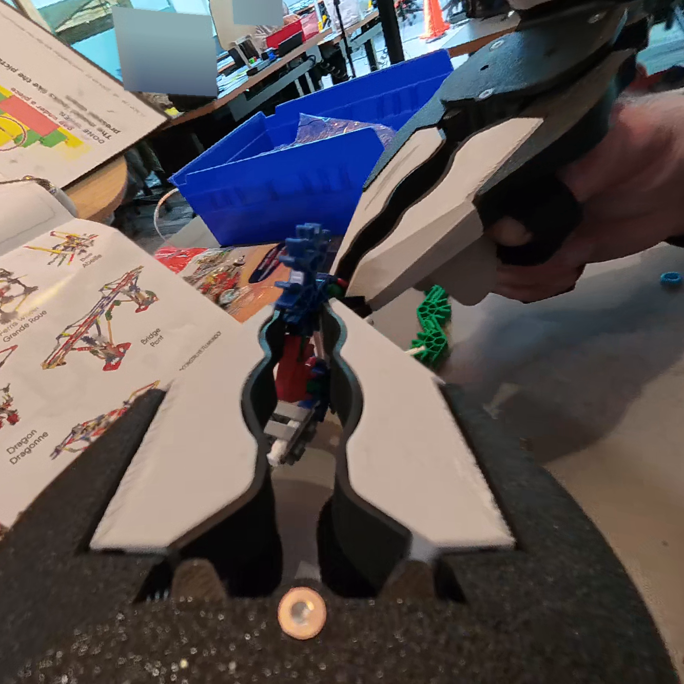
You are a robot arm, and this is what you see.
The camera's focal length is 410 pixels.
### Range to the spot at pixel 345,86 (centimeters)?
Roughly 53.2 cm from the viewpoint.

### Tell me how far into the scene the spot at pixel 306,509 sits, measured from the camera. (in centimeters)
22.4 cm from the camera.

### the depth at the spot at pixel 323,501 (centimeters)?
The depth is 22.4 cm.

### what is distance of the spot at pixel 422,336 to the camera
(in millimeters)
284 mm or so.

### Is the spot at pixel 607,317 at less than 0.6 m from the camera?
Yes

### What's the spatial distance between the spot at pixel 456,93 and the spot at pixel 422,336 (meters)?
Around 0.142 m, point to point.

